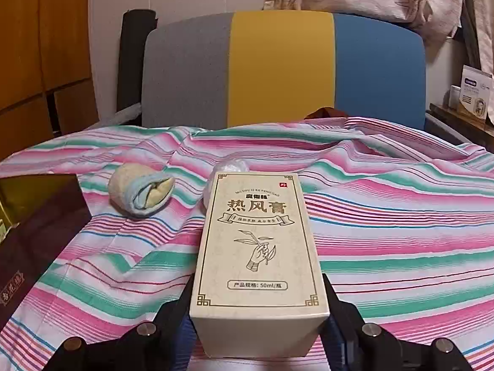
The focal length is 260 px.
How far should the jaws open to grab the white carton at 259,297? In centimetres, please. Leave out the unit.
4.9

Tell me the distance from the camera to the striped cloth. In centimetres, please. Leave out the unit.
21.6

